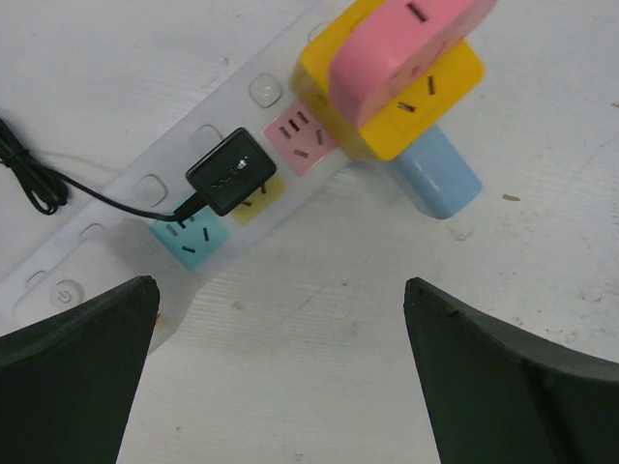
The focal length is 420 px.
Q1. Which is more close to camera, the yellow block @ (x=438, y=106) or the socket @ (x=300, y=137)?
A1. The yellow block.

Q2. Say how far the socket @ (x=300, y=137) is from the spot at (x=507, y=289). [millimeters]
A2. 179 mm.

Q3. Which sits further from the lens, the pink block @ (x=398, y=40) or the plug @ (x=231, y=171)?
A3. The plug.

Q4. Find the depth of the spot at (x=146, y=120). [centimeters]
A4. 25.3 cm.

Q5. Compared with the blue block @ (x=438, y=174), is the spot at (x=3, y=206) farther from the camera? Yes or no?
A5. Yes.

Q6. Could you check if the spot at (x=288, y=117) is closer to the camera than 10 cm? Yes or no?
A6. No.

